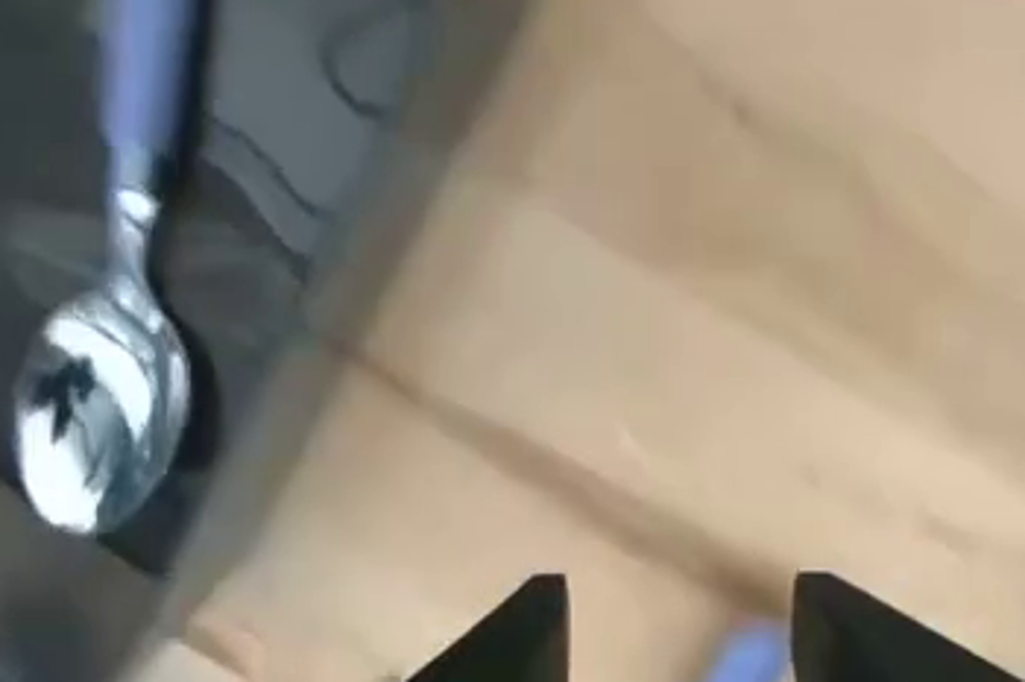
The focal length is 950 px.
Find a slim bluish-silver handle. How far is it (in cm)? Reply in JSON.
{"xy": [159, 48], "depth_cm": 18.8}
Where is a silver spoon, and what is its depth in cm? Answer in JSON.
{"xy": [101, 390], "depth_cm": 20.4}
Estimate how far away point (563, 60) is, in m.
0.181
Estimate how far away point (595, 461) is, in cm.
20.4
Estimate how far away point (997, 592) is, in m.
0.197
